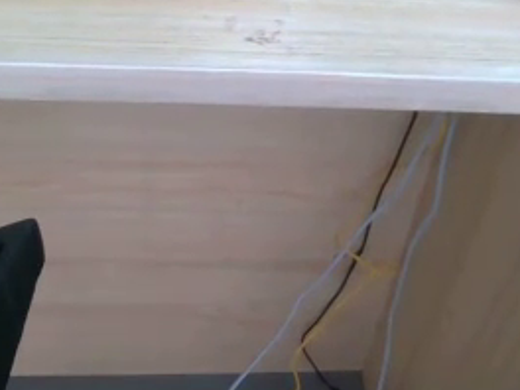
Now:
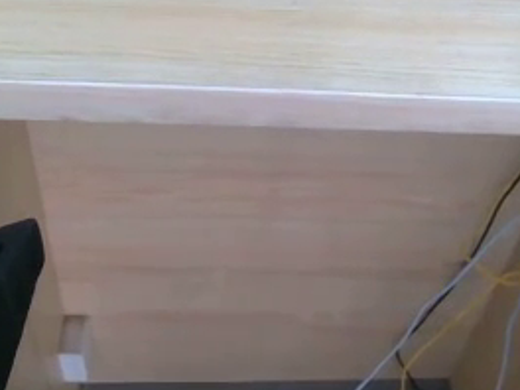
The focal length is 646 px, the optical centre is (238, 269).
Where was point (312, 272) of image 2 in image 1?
[201, 263]
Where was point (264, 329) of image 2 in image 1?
[164, 321]
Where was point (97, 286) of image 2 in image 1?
out of view
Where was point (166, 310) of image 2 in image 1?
[61, 301]
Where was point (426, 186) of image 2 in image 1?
[300, 175]
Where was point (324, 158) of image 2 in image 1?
[191, 148]
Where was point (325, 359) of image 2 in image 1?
[231, 351]
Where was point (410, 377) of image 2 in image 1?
[317, 370]
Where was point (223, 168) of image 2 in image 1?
[92, 158]
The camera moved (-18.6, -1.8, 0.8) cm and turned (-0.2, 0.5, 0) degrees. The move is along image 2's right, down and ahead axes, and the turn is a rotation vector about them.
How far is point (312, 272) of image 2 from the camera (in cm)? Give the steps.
Match in image 1: (201, 263)
Lens distortion: small
Corrected for the turn = (201, 263) rotated by (0.2, -0.5, 0) degrees = (195, 261)
Disparity in x = 195 - 312 = -117 px
Pixels from centre = 195 - 238 = -43 px
Depth = (focal length * move right - pixels from centre * move ahead) / disparity = (646 * (-18.6) - (-43) * 0.8) / (-117) = (-12015.6 - (-34.4)) / (-117) = -11981.2 / (-117) = 102.4 cm
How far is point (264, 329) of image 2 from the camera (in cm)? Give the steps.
Match in image 1: (164, 321)
Lens distortion: small
Corrected for the turn = (164, 321) rotated by (0.2, -0.5, 0) degrees = (158, 319)
Disparity in x = 158 - 264 = -106 px
Pixels from centre = 158 - 238 = -80 px
Depth = (focal length * move right - pixels from centre * move ahead) / disparity = (646 * (-18.6) - (-80) * 0.8) / (-106) = (-12015.6 - (-64)) / (-106) = -11951.6 / (-106) = 112.8 cm
